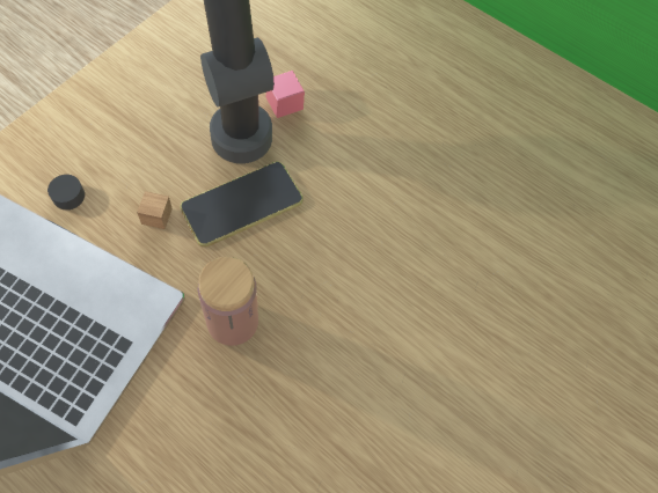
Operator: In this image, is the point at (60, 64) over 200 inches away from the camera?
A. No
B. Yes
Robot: A. No
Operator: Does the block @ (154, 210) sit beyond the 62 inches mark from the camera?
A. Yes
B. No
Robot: B. No
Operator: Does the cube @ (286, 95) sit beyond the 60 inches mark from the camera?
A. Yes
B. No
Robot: B. No
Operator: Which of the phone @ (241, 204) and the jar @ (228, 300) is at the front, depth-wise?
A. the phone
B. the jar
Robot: B. the jar
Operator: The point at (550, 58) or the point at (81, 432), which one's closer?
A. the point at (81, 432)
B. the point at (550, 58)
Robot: A. the point at (81, 432)
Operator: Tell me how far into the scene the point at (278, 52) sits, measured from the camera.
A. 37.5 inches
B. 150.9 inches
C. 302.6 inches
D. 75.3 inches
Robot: A. 37.5 inches
